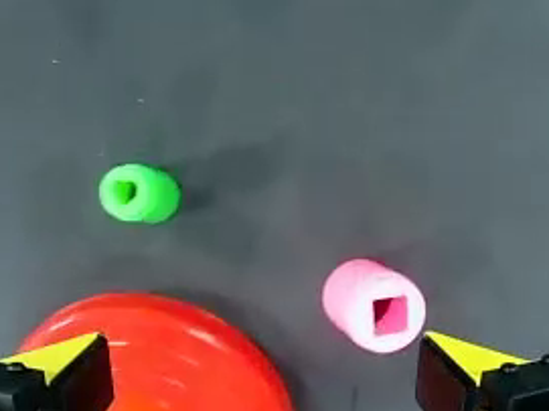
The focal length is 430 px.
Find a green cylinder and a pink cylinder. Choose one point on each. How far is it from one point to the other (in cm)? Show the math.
Green cylinder: at (134, 193), depth ≈ 18.0 cm
Pink cylinder: at (387, 316), depth ≈ 18.4 cm
Difference across the image ≈ 12.5 cm
Depth difference = 18.4 − 18.0 = 0.4 cm
Distance = √(difference across the image² + depth difference²) = √(12.5² + 0.4²) = 12.5 cm
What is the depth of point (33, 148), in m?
0.218
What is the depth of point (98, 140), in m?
0.221
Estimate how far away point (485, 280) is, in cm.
23.0
